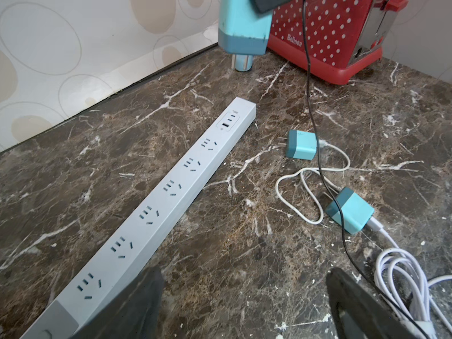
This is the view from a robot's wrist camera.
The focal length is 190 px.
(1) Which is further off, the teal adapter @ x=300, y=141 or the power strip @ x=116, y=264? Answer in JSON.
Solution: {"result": "teal adapter"}
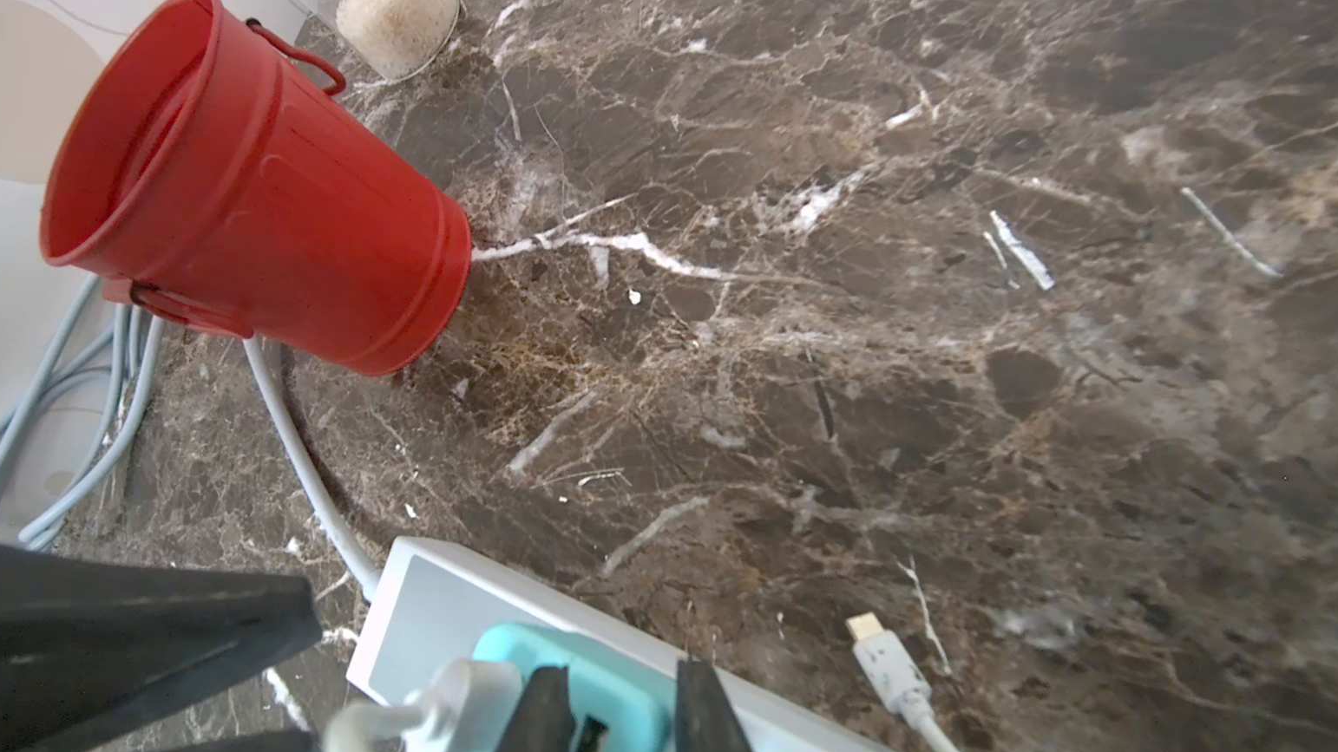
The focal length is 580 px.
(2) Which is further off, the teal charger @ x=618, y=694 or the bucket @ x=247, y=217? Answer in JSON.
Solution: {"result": "bucket"}
